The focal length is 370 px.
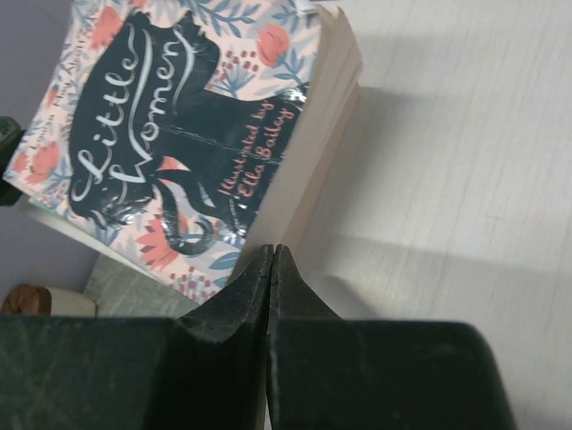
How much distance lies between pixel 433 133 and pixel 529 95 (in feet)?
0.14

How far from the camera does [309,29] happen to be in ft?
0.47

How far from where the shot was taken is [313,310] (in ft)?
0.27

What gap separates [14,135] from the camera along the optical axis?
0.847 feet

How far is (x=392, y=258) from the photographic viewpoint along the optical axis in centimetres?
16.2

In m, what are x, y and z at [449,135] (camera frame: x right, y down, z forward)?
(0.075, -0.036, 0.169)

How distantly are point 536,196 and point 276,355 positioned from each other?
0.501ft

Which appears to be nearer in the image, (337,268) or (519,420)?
(519,420)

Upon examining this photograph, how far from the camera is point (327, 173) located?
7.45 inches

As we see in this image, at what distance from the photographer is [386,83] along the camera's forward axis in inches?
7.60

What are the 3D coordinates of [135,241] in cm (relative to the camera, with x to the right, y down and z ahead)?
(-6.8, 1.2, 16.8)

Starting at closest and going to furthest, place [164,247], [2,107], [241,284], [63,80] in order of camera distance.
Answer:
1. [241,284]
2. [164,247]
3. [63,80]
4. [2,107]

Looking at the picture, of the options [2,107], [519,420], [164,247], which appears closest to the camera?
[519,420]

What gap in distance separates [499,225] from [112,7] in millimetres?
242

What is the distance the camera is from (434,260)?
154 mm

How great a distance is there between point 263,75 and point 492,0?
0.414 feet

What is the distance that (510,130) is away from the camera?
15.9 cm

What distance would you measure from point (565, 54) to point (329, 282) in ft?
0.47

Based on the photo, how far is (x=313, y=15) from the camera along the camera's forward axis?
0.14 m

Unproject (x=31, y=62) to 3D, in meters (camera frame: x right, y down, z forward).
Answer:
(-0.446, -0.267, 0.644)

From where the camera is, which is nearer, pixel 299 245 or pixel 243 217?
pixel 243 217

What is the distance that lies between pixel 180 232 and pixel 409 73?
138 mm
